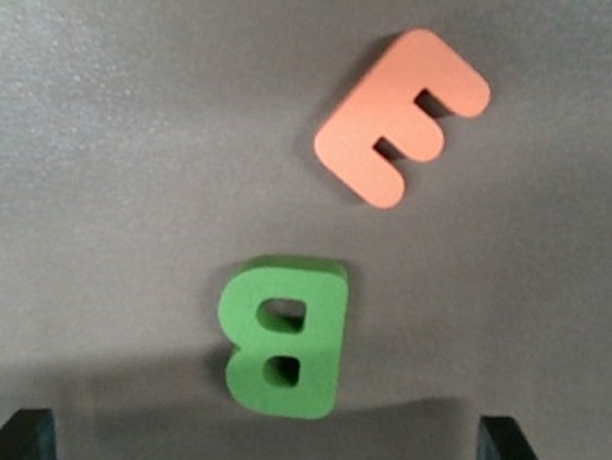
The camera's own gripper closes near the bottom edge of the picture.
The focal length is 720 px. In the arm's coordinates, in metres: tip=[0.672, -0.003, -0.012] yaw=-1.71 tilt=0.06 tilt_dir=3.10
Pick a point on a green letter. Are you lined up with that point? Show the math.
Green letter: pixel (282, 366)
Where the gripper would land: (266, 450)
Error right in the image: about 0.005 m
Error up in the image: about 0.023 m
Image right, in the arm's axes = (cos(yaw), sin(yaw)) = (cos(-1.71), sin(-1.71)) = (-0.139, -0.990)
Image up, in the arm's axes = (-sin(yaw), cos(yaw)) = (0.990, -0.139)
Move = error right * image right + error up * image up = 0.005 * (-0.139, -0.990) + 0.023 * (0.990, -0.139) = (0.022, -0.008) m
Goal = tip + move = (0.672, -0.003) + (0.022, -0.008) = (0.694, -0.011) m
Distance to move = sqrt(0.022^2 + (-0.008)^2) = 0.023 m
Lined up (within 0.02 m)? 0.023 >= 0.02, so no
